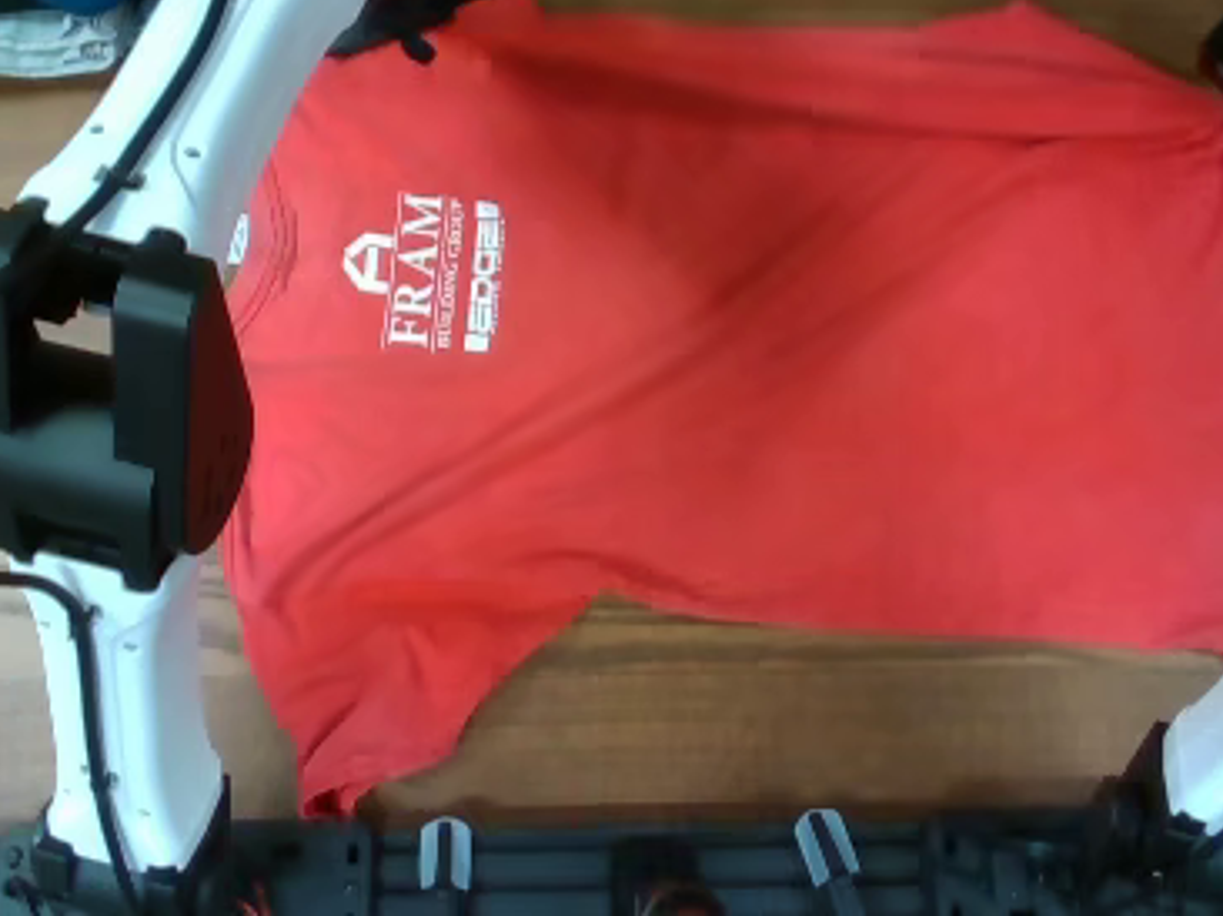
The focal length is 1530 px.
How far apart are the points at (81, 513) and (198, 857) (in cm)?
23.6
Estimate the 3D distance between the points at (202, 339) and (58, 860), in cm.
31.2
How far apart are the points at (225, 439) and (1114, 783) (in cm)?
45.0
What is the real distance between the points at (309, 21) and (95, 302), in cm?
13.6
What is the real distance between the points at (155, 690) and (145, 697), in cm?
0.6
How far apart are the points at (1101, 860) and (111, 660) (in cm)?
46.1
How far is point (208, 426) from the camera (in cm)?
51.9
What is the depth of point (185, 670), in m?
0.636
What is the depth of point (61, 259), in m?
0.509
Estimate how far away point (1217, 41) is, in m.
0.852
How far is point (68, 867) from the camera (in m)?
0.671
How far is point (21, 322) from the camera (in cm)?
54.1
